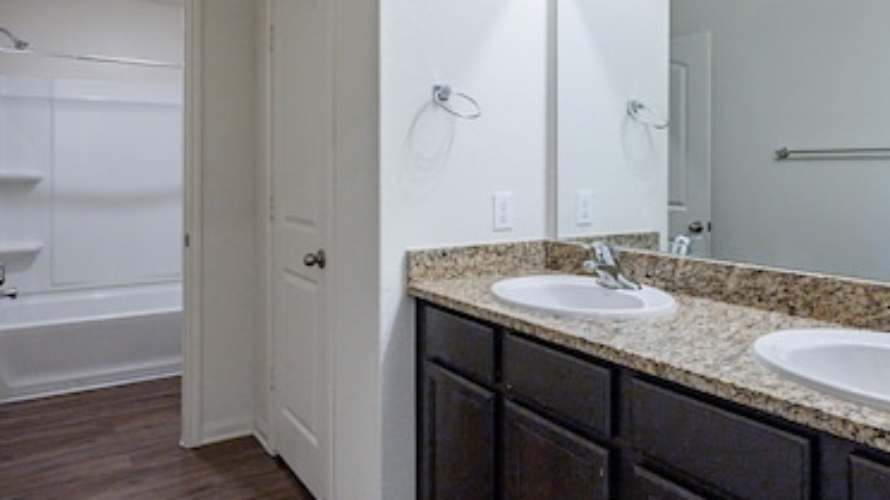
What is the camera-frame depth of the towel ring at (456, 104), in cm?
195.9
